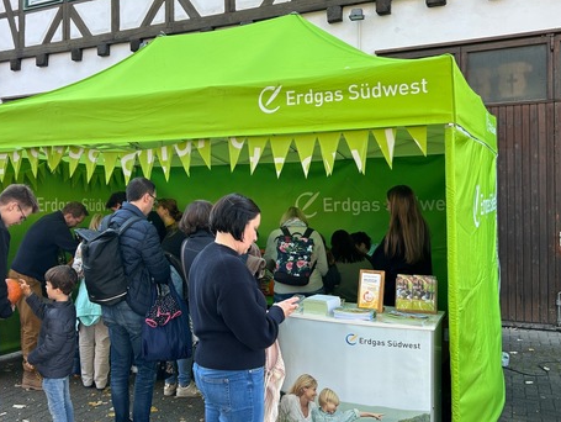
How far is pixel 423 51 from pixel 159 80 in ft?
15.8

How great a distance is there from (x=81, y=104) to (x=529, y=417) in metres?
4.07

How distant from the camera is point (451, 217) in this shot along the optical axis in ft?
10.9

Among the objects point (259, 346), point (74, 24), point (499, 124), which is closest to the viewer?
point (259, 346)

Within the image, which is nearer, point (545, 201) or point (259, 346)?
point (259, 346)

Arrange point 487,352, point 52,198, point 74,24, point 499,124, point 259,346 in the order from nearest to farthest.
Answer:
1. point 259,346
2. point 487,352
3. point 52,198
4. point 499,124
5. point 74,24

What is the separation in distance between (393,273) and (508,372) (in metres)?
2.44

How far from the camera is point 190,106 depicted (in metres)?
3.90

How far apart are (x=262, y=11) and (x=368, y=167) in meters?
3.72

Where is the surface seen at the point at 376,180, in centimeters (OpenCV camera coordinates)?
(99, -31, 640)

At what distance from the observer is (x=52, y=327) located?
3668mm

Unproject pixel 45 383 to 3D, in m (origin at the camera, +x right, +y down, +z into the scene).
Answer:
(-1.44, 1.05, 3.67)

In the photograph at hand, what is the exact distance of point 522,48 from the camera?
7788 millimetres

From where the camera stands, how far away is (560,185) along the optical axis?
7693mm

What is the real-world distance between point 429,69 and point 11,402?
13.3 feet

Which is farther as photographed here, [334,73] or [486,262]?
[486,262]

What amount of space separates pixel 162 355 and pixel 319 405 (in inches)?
39.1

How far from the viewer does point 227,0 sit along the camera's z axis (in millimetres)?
9225

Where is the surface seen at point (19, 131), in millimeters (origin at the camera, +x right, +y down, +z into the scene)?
(-1968, -599, 4473)

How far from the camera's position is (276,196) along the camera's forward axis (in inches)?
273

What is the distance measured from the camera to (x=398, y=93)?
3.33 m

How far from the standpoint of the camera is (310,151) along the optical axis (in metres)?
3.60

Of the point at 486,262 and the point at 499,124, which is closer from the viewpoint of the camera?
the point at 486,262
